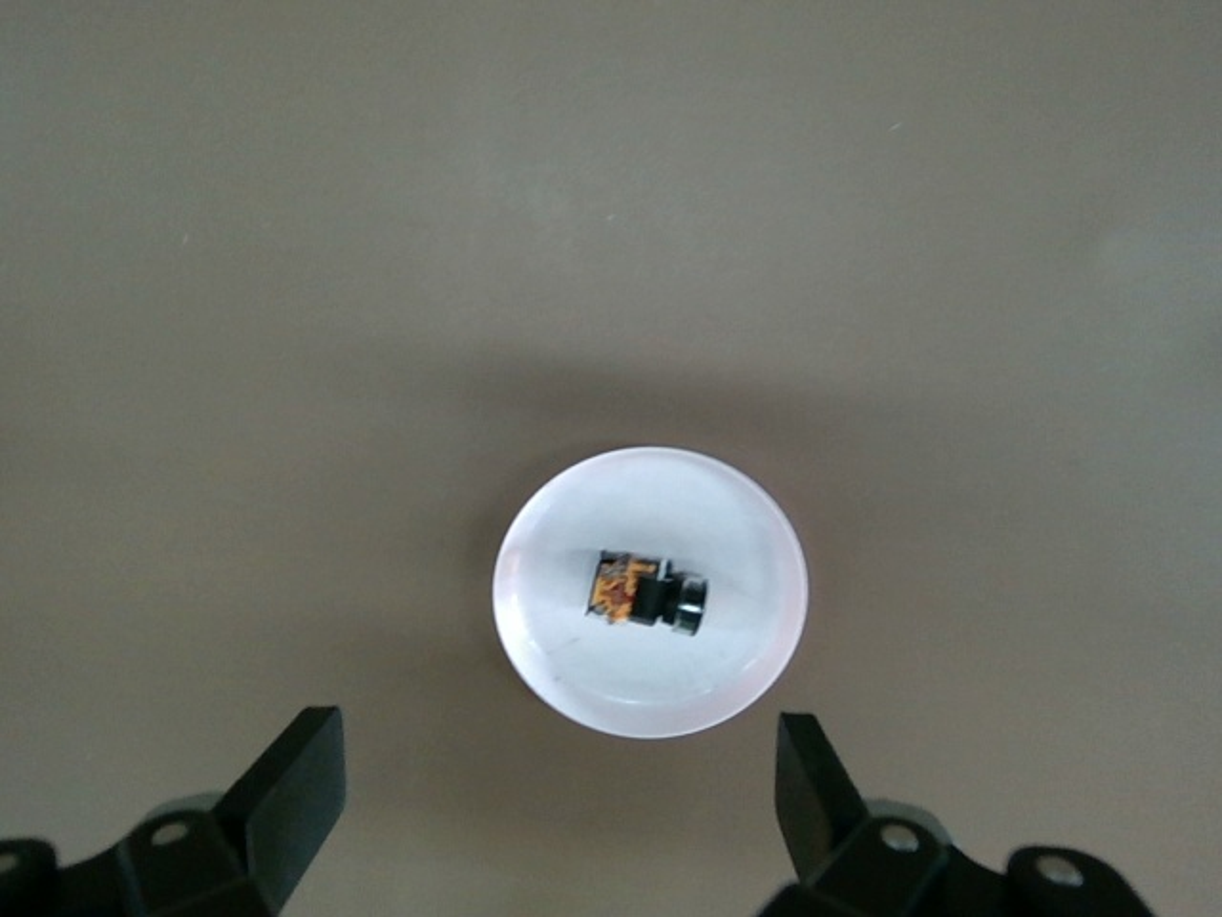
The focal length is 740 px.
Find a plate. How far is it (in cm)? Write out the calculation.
Position in the image: (631, 679)
Endpoints: (493, 593), (806, 593)
Apparent size = 806 - 493 = 313 px
Actual size: about 18.7 cm
Distance from the camera = focal length * actual size / apparent size = 740 * 18.7 / 313 = 44.2 cm
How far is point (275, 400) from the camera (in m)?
0.435
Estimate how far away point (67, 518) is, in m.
0.454
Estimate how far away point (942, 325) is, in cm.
41.6
